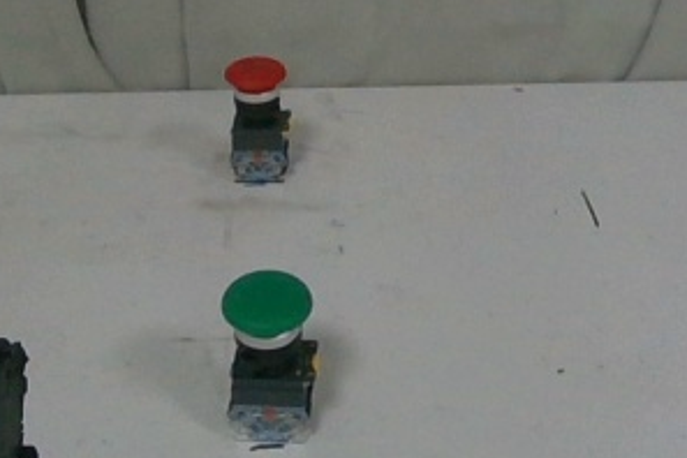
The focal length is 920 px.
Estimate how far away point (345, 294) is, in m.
0.498
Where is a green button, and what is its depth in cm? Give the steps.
Pixel: (267, 304)
Edges: (223, 304), (311, 304)
Size in pixels = 311 − 223 = 88 px
Actual size ≈ 3.6 cm
Depth = focal length × actual size / size in pixels = 920 × 3.6 / 88 = 37.6 cm
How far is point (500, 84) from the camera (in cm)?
69.8
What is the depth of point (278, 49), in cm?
67.5
